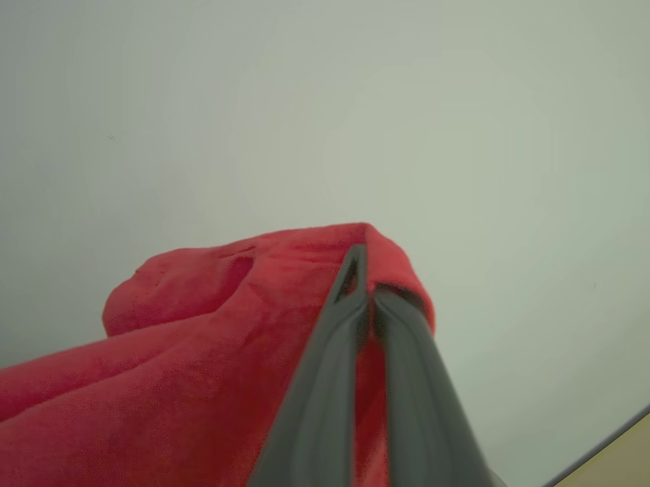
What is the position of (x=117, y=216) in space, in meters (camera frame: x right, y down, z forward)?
(-0.207, -0.028, 0.350)

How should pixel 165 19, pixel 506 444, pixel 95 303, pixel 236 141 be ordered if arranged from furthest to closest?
pixel 506 444 → pixel 95 303 → pixel 236 141 → pixel 165 19

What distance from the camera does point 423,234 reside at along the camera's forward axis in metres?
0.394

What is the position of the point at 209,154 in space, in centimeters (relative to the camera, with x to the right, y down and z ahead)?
(-10.8, -8.4, 32.6)

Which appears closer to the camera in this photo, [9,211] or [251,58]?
[251,58]

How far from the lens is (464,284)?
44.3cm

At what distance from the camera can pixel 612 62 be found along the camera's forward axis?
0.996 feet

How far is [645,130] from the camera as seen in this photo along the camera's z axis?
1.133ft

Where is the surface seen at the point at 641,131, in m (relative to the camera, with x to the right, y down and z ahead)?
(0.365, -0.130, 0.346)

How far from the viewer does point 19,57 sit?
0.890 feet

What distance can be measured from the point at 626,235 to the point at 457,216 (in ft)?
0.883

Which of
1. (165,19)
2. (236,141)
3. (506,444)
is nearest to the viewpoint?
(165,19)

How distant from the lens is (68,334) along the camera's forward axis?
0.424 m

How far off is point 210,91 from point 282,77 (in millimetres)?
63

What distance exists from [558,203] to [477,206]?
0.356ft

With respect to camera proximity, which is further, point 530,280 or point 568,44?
point 530,280

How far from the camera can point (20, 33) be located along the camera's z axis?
0.263 m

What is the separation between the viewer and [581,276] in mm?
460

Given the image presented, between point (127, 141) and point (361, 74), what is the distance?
8.63 inches

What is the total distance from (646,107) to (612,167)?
2.83 inches

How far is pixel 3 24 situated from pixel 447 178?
0.406 meters

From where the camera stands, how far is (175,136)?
315 mm
